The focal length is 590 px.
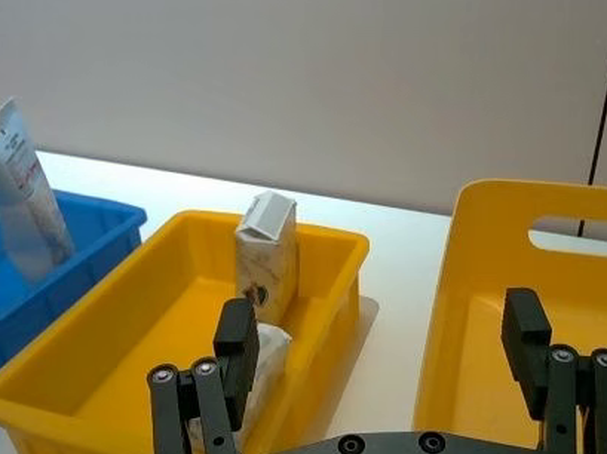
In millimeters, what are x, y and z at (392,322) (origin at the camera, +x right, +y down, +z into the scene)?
(77, 82, 499)

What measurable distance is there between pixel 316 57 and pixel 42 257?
1.074 feet

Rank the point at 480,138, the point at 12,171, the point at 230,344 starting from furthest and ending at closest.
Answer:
the point at 480,138 → the point at 12,171 → the point at 230,344

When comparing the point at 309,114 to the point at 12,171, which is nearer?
the point at 12,171

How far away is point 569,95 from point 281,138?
0.316m

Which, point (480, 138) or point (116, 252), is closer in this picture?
point (116, 252)

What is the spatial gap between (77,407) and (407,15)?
441 millimetres

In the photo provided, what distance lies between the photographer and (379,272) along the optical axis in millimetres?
560

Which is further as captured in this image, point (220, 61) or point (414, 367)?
point (220, 61)

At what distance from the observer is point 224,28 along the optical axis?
2.083ft

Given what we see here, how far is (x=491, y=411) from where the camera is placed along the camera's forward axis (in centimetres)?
40.4

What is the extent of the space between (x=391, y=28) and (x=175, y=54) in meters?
0.254

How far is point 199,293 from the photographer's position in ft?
1.786

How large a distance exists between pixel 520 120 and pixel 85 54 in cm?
51.2

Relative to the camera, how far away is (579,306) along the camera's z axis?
47.0 centimetres

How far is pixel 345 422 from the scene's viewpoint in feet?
1.357

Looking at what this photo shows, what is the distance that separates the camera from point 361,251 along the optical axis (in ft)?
1.526

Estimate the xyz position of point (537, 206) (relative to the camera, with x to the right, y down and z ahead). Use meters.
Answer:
(0.182, -0.016, 0.437)

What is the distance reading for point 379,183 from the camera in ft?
2.185

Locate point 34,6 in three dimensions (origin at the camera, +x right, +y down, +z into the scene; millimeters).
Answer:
(-314, -260, 711)

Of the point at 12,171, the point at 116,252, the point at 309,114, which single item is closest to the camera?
the point at 12,171

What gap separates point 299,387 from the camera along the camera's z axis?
361mm

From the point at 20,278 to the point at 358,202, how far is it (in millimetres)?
357
